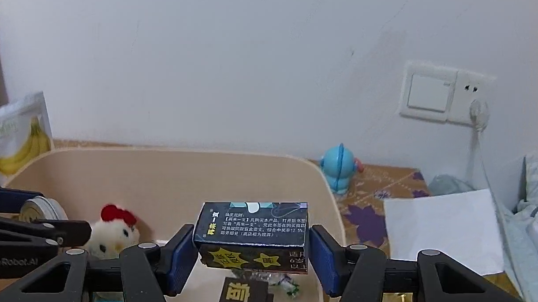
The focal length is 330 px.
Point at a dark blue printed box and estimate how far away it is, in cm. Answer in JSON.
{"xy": [253, 230], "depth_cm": 12.0}
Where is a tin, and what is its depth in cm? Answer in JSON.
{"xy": [39, 208], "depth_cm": 20.4}
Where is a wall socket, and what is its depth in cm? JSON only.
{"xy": [445, 91], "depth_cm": 44.4}
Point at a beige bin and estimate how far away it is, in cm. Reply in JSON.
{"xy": [178, 163], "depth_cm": 30.9}
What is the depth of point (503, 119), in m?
0.450
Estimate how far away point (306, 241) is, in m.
0.117
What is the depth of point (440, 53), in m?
0.424
